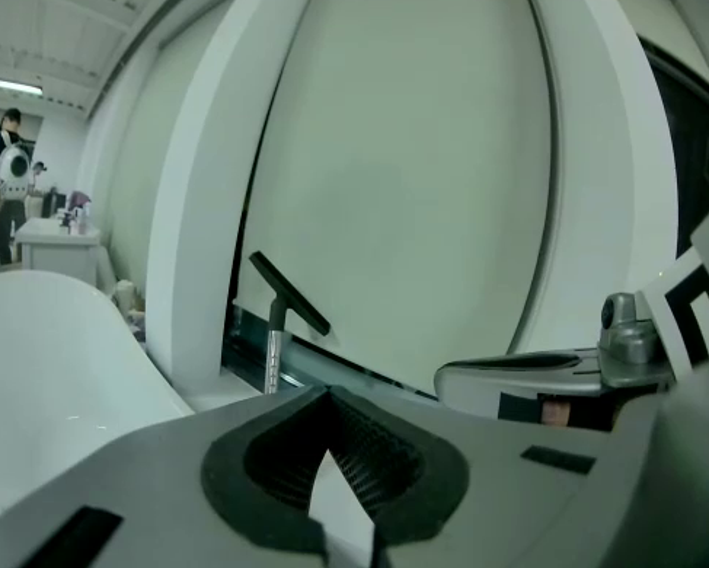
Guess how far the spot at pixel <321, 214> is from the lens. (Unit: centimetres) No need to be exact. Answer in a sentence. The depth is 54 centimetres.
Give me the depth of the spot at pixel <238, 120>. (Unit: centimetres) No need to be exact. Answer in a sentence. Its depth is about 49 centimetres.
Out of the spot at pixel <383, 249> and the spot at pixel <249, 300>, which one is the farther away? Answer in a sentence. It would be the spot at pixel <249, 300>.
